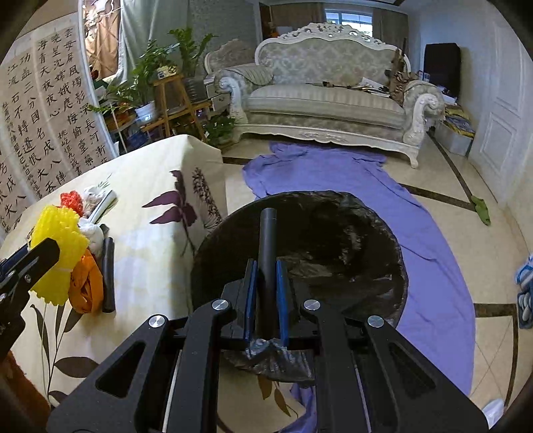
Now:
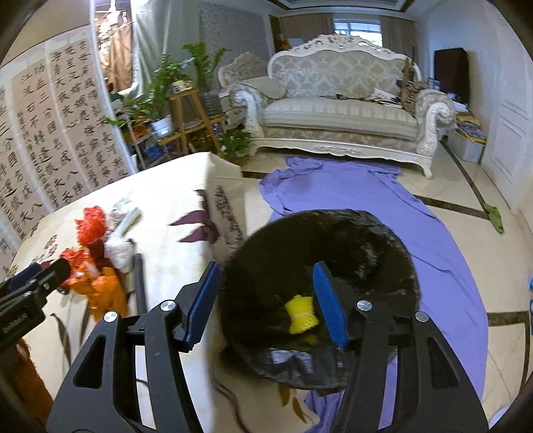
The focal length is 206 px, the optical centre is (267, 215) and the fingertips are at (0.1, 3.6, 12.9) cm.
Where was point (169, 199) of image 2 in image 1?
[145, 181]
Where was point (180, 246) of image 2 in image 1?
[152, 228]
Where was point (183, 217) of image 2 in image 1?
[156, 198]
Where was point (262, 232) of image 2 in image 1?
[239, 214]
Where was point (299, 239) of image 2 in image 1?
[278, 221]
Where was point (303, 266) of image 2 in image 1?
[283, 249]
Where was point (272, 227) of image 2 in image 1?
[249, 209]
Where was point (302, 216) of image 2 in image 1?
[281, 197]
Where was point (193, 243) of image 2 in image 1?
[165, 224]
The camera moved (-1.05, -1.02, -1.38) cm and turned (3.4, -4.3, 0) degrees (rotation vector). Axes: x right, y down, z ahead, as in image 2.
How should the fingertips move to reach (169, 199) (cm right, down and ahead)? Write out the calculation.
Same point in image 1: (145, 181)
Lens distortion: too large to triangulate
Depth by eye ≈ 31.6 cm
Right of the camera ≈ -16.3 cm
Down from the camera ≈ -2.7 cm
From the fingertips = (right, down, depth) - fingertips = (-16.3, -2.7, 31.6) - (0.1, 3.6, 12.9) = (-16.4, -6.3, 18.7) cm
Between the fingers? no
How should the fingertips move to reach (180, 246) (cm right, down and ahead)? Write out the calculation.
Same point in image 1: (152, 228)
Lens distortion: too large to triangulate
Depth by eye ≈ 22.5 cm
Right of the camera ≈ -10.3 cm
Down from the camera ≈ 3.7 cm
From the fingertips = (right, down, depth) - fingertips = (-10.3, 3.7, 22.5) - (0.1, 3.6, 12.9) = (-10.4, 0.1, 9.6) cm
Between the fingers? no
